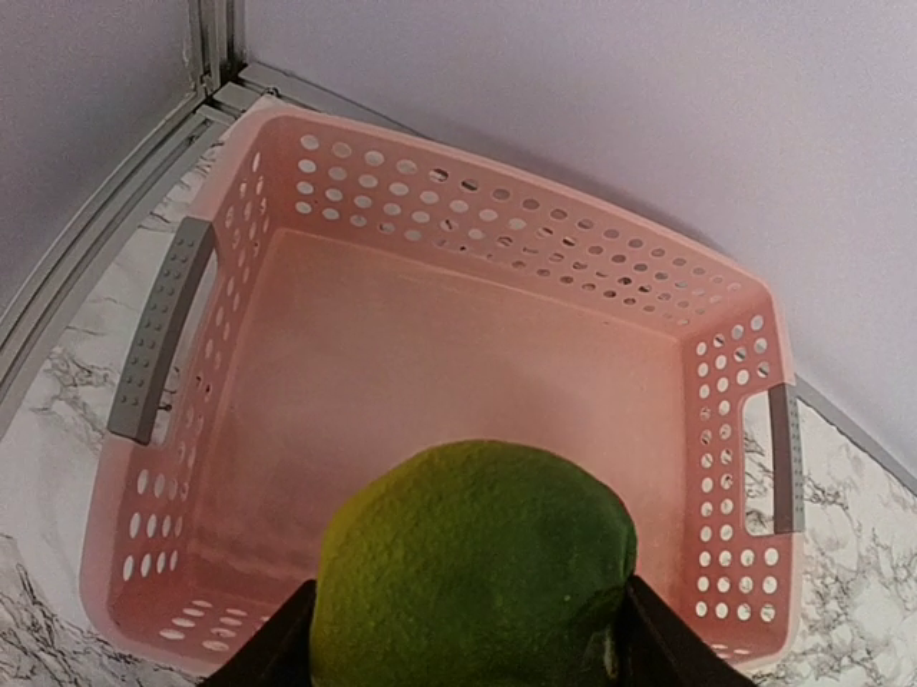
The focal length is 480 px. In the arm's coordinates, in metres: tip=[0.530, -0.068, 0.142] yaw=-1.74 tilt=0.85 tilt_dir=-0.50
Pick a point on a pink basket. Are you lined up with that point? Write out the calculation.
Pink basket: pixel (419, 294)
Spot straight below the gripper: (472, 604)
Offset right in the picture ≈ 0.018 m (measured parallel to the ground, though from here the point appears left of the landing spot)
Offset up in the picture ≈ 0.141 m
Picture right, in the arm's axes = (cos(yaw), sin(yaw)) = (cos(-1.74), sin(-1.74)) = (-0.168, -0.986)
Picture up, in the arm's axes = (-sin(yaw), cos(yaw)) = (0.986, -0.168)
Move = offset right × picture right + offset up × picture up = 0.018 × (-0.168, -0.986) + 0.141 × (0.986, -0.168) = (0.136, -0.041) m
New position = tip + move = (0.530, -0.068) + (0.136, -0.041) = (0.666, -0.109) m
Length of the move = √(0.136² + (-0.041)²) = 0.142 m
Lined up (within 0.02 m)? 0.142 ≥ 0.02, so no
